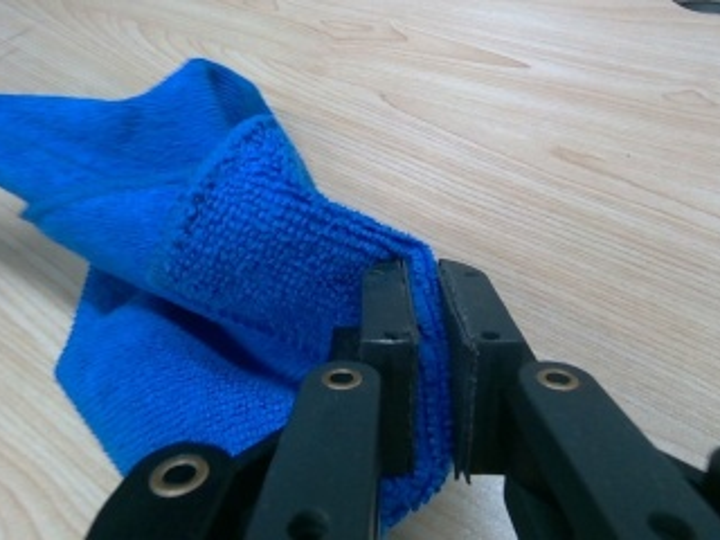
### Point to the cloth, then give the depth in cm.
(x=241, y=250), 11 cm

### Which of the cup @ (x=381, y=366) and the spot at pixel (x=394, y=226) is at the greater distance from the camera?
can't see any cup

